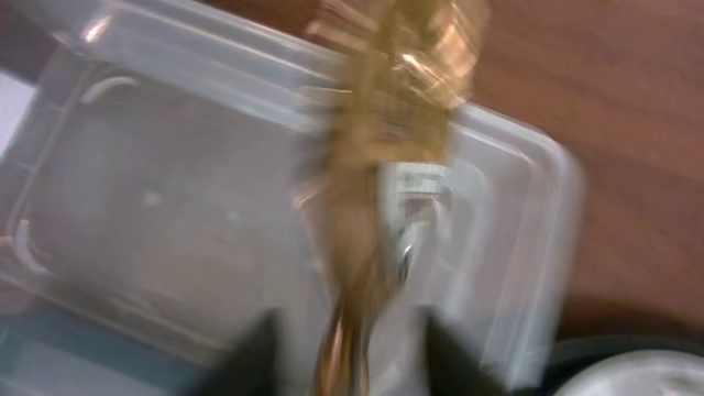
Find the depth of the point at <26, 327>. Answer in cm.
around 25.5 centimetres
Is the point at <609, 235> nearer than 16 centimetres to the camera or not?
no
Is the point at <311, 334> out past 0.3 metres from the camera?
no
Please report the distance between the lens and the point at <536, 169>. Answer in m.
around 0.257 metres
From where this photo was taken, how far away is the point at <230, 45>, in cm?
around 26.9 centimetres
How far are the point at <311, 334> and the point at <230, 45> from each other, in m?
around 0.222 metres
